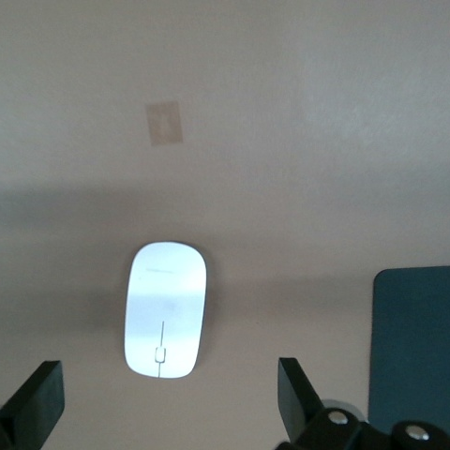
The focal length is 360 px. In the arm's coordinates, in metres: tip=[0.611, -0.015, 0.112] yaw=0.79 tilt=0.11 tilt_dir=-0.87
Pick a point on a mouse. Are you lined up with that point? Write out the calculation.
Mouse: pixel (165, 310)
Spot straight below the gripper: (183, 279)
Error right in the image: about -0.014 m
Error up in the image: about -0.025 m
Image right, in the arm's axes = (cos(yaw), sin(yaw)) = (cos(0.79), sin(0.79)) = (0.704, 0.710)
Image up, in the arm's axes = (-sin(yaw), cos(yaw)) = (-0.710, 0.704)
Move = error right * image right + error up * image up = -0.014 * (0.704, 0.710) + (-0.025) * (-0.710, 0.704) = (0.008, -0.028) m
Target = tip + move = (0.611, -0.015) + (0.008, -0.028) = (0.619, -0.043) m
Length of the move = sqrt(0.008^2 + (-0.028)^2) = 0.029 m
Lined up (within 0.02 m)? 0.029 >= 0.02, so no
